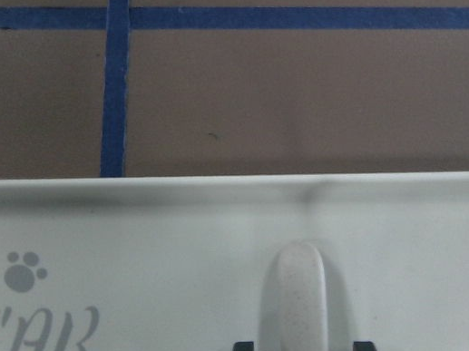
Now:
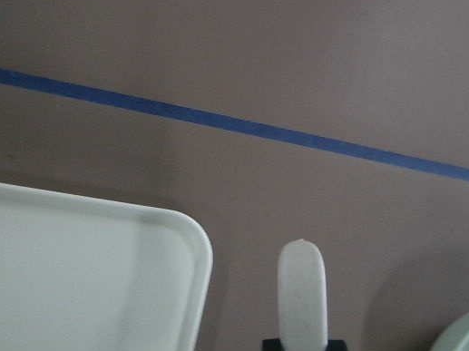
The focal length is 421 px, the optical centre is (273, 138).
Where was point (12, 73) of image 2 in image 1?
[180, 11]
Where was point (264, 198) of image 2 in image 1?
out of view
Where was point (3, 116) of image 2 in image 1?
[186, 78]
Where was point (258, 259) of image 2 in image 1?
out of view
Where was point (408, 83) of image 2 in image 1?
out of view
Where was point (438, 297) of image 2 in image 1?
out of view
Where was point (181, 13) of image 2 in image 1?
out of view
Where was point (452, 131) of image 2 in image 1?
out of view
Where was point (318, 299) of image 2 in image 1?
out of view
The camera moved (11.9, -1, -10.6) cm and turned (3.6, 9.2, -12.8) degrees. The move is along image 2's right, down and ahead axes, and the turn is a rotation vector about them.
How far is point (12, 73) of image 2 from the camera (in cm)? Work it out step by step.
In image 1: (180, 11)
Lens distortion: small
With the camera's turn undone = (180, 11) rotated by (-3.6, -9.2, 12.8) degrees = (138, 9)
Disparity in x = 138 - 12 = 126 px
Pixels from centre = 138 - 273 = -135 px
Depth = (focal length · move right - pixels from centre · move ahead) / disparity = (421 · 11.9 - (-135) · (-10.6)) / 126 = (5009.9 - 1431) / 126 = 3578.9 / 126 = 28.4 cm
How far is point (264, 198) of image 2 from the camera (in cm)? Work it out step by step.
In image 1: out of view, so can't triangulate
Depth by eye ≈ 30.8 cm
